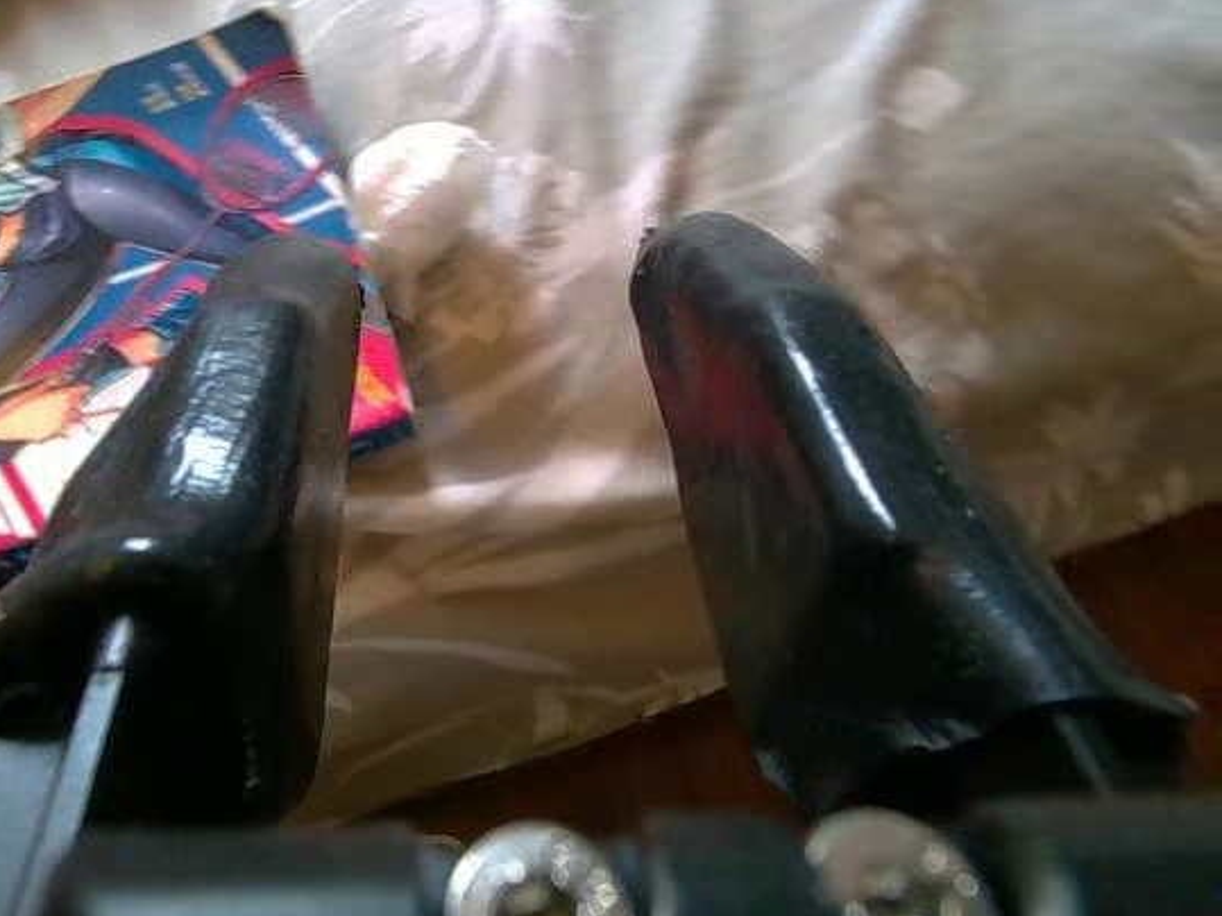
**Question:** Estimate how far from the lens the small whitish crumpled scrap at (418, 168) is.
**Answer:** 25.3 cm

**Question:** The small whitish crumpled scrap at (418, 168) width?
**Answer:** 3.6 cm

